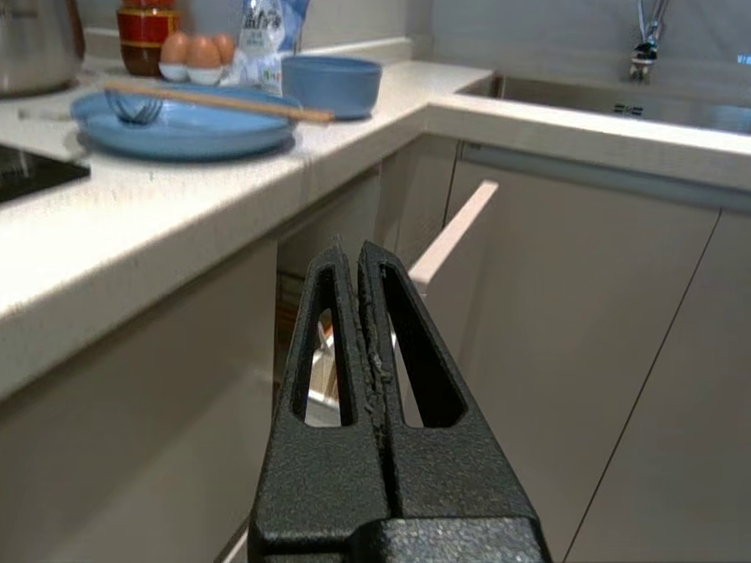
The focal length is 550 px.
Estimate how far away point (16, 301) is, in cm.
24.5
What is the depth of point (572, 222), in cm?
71.4
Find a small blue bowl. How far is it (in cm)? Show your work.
Position in the image: (331, 83)
Edge pixels: (282, 84), (378, 91)
Size in the image = √((378 - 282)² + (91 - 84)²) = 96 px
Real size ≈ 10.4 cm
Distance from the camera = focal length × real size / size in the image = 550 × 10.4 / 96 = 59.6 cm
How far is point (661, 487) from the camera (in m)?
0.818
